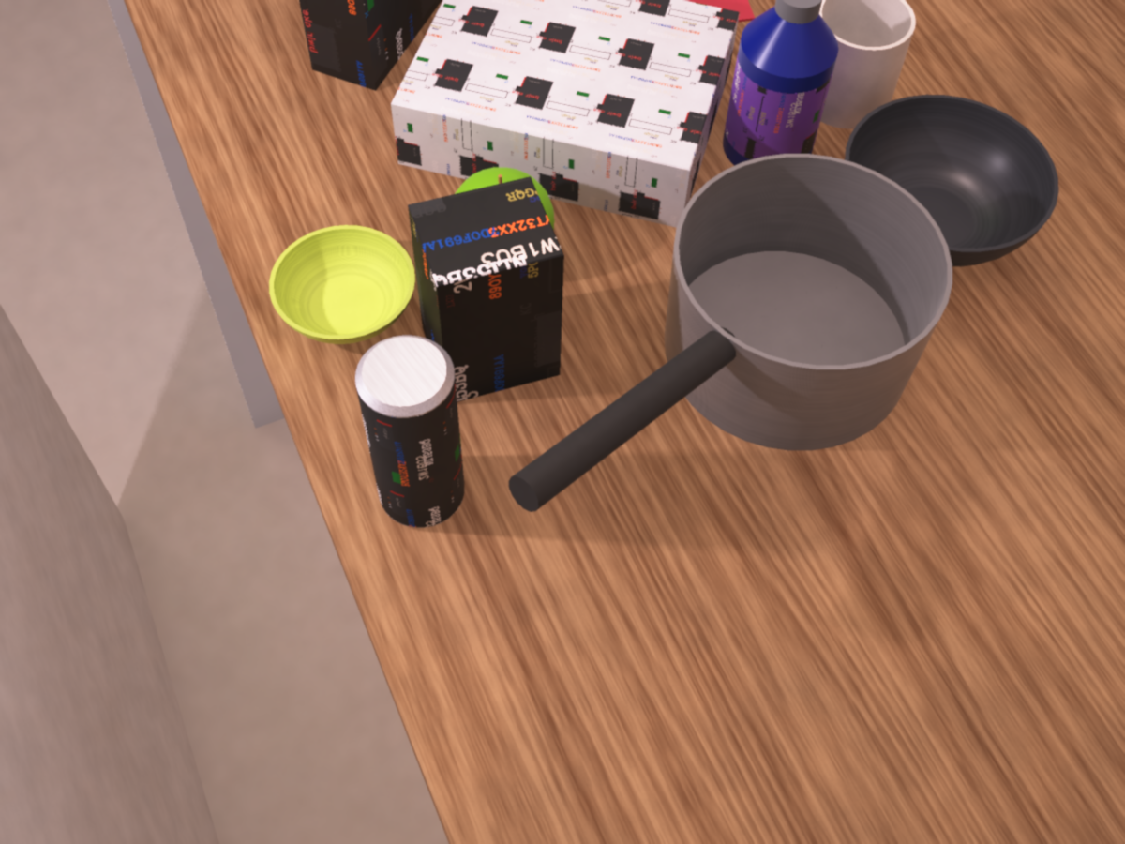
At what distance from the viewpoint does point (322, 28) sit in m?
0.947

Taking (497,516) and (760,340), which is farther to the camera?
(760,340)

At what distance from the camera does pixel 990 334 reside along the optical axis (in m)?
0.867

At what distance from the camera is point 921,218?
31.63 inches

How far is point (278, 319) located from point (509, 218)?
20.2cm

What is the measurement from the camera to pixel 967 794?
69.9cm

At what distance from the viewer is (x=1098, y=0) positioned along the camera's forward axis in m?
1.054

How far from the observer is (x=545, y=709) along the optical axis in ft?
2.361

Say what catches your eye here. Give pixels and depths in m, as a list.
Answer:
- bowl (962,171): 0.933 m
- box (570,97): 0.895 m

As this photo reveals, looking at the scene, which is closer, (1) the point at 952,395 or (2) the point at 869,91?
(1) the point at 952,395

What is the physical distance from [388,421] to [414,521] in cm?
11.2

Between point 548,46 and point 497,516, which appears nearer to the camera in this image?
point 497,516

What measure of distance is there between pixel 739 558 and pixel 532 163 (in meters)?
0.320

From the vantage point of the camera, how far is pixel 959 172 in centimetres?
93.4

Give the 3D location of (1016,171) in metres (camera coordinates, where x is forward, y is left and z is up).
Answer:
(0.910, -0.325, 0.179)

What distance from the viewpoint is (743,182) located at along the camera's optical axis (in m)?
0.830

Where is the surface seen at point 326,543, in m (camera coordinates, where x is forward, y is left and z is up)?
(1.775, 0.329, -0.169)

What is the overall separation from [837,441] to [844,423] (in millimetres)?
23
